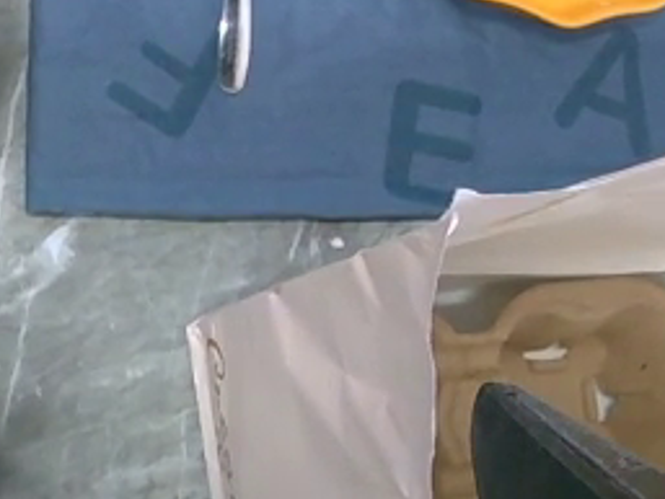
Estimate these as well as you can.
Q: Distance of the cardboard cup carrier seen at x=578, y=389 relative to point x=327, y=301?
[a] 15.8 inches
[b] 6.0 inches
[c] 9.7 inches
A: c
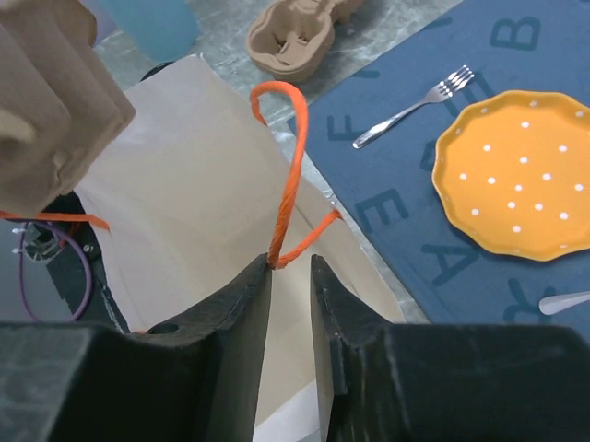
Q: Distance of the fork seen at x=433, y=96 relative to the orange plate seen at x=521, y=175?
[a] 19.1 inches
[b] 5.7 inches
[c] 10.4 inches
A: b
